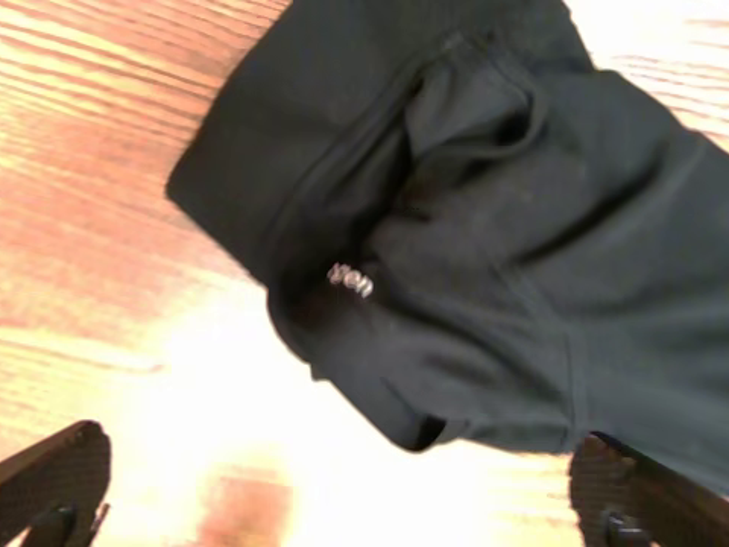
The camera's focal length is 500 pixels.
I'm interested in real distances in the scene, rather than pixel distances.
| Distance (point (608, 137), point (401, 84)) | 10 cm |
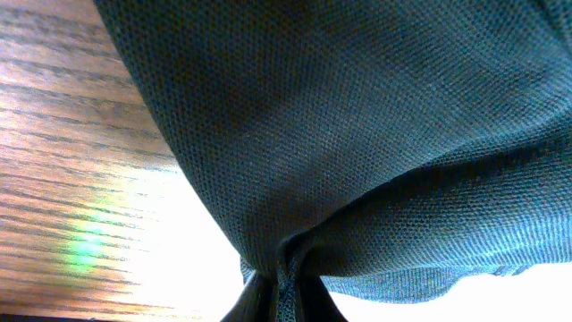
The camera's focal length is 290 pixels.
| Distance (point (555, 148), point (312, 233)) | 7 cm |
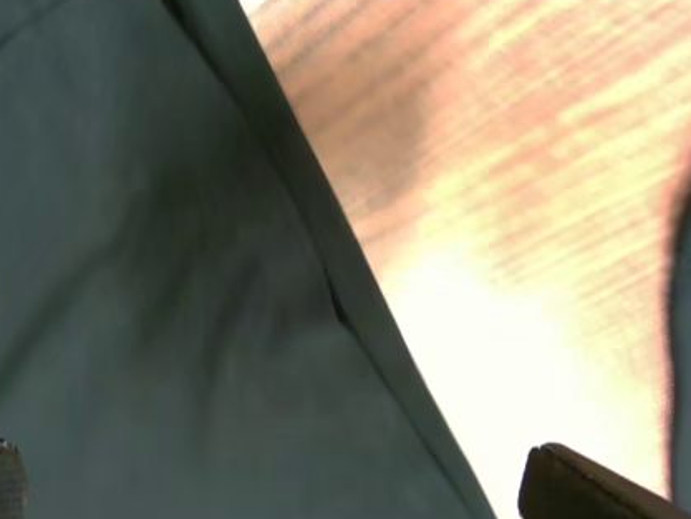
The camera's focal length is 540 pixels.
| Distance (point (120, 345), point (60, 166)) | 8 cm |
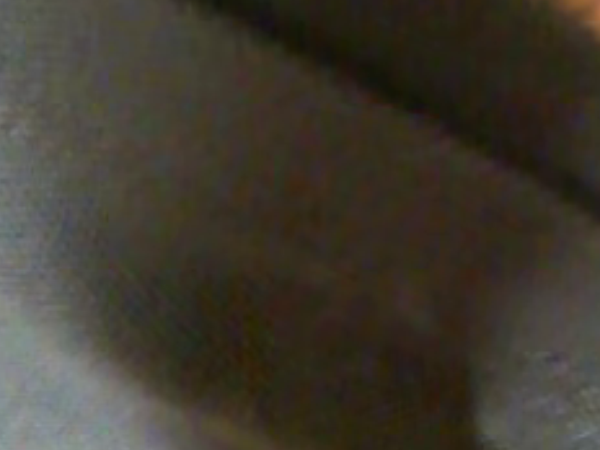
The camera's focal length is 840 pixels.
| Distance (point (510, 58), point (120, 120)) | 3 cm |
